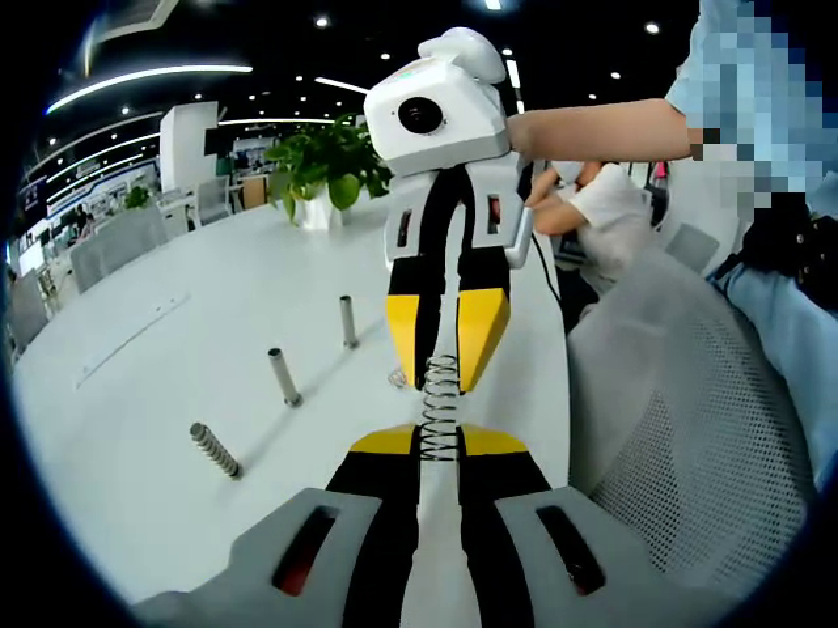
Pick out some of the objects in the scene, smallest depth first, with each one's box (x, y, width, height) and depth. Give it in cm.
- metal rod: [267, 348, 35, 59]; 20.7 cm
- metal rod: [340, 296, 19, 53]; 28.2 cm
- green potted plant: [266, 115, 126, 114]; 52.6 cm
- gray mesh chair: [196, 177, 36, 49]; 227.2 cm

